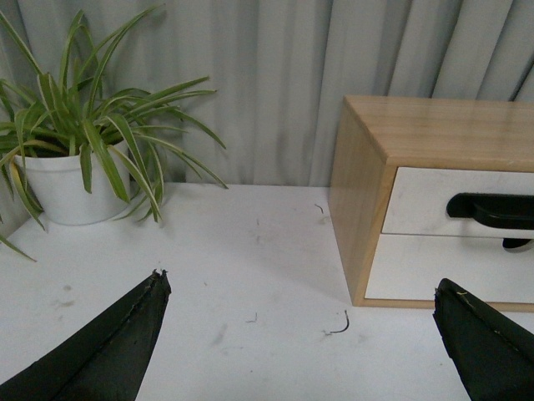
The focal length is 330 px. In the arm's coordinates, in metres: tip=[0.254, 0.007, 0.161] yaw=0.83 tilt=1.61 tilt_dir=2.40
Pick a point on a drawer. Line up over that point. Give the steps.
Drawer: at (421, 201)
Spot straight below the gripper: below the image
Error right in the image ~ 0.156 m
Error up in the image ~ 0.227 m
Image right, in the arm's axes = (cos(yaw), sin(yaw)) = (cos(0.83), sin(0.83)) = (0.675, 0.738)
Image up, in the arm's axes = (-sin(yaw), cos(yaw)) = (-0.738, 0.675)
Move = error right * image right + error up * image up = 0.156 * (0.675, 0.738) + 0.227 * (-0.738, 0.675) = (-0.062, 0.268) m
Goal = tip + move = (0.254, 0.007) + (-0.062, 0.268) = (0.192, 0.275) m
Distance to move = sqrt((-0.062)**2 + 0.268**2) = 0.275 m
Already lined up (within 0.02 m)? 0.275 >= 0.02, so no
